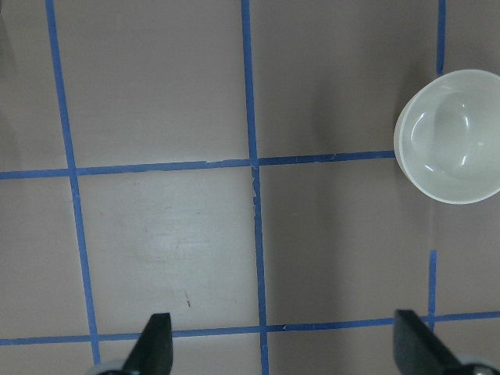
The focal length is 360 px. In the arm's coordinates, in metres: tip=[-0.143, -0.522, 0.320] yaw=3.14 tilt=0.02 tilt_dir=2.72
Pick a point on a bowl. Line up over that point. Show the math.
Bowl: pixel (447, 132)
Where the gripper would land: (258, 202)
Error right in the picture ≈ 0.244 m
Error up in the picture ≈ 0.086 m
Picture right, in the arm's axes = (cos(yaw), sin(yaw)) = (cos(3.14), sin(3.14)) = (-1.000, 0.002)
Picture up, in the arm's axes = (-sin(yaw), cos(yaw)) = (-0.002, -1.000)
Move = error right × picture right + error up × picture up = 0.244 × (-1.000, 0.002) + 0.086 × (-0.002, -1.000) = (-0.244, -0.086) m
Goal = tip + move = (-0.143, -0.522) + (-0.244, -0.086) = (-0.387, -0.608) m
Distance to move = √((-0.244)² + (-0.086)²) = 0.259 m
Lined up before moving (within 0.02 m)? 0.259 ≥ 0.02, so no
